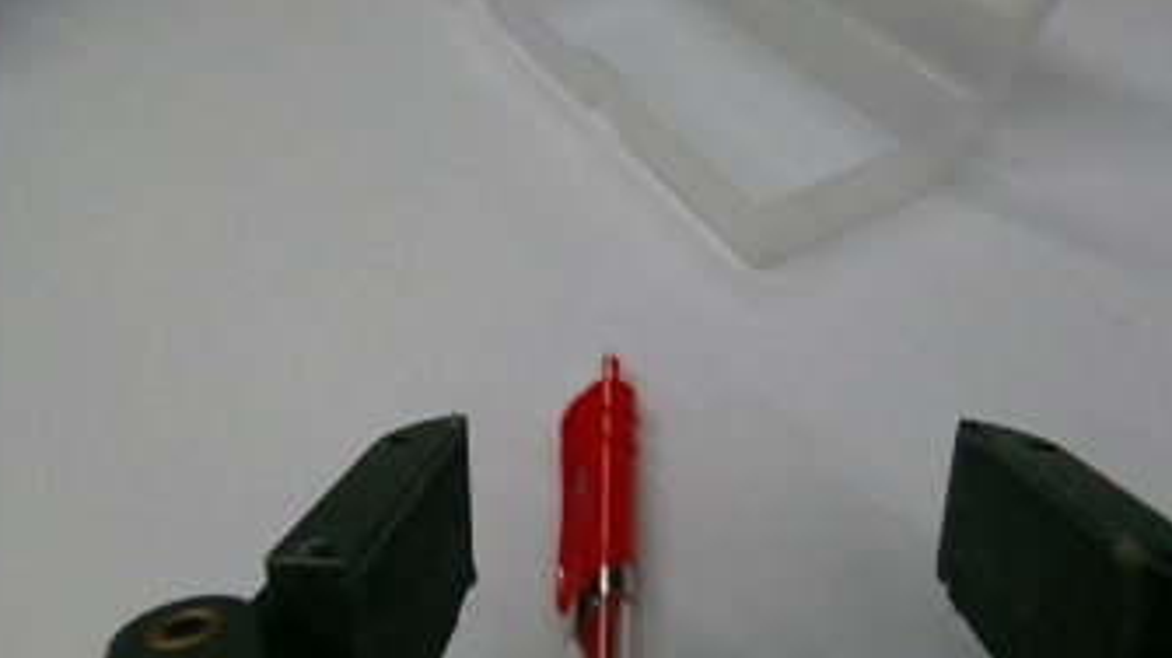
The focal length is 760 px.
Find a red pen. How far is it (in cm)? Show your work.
Pixel: (599, 425)
Edges: (557, 592), (631, 594)
Size in the image = √((631 - 557)² + (594 - 592)²) = 74 px
Physical size ≈ 1.4 cm
Depth = focal length · physical size / size in the image = 760 · 1.4 / 74 = 14.4 cm
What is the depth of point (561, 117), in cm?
24.5
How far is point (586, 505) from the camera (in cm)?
14.4
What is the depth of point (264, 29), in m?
0.30
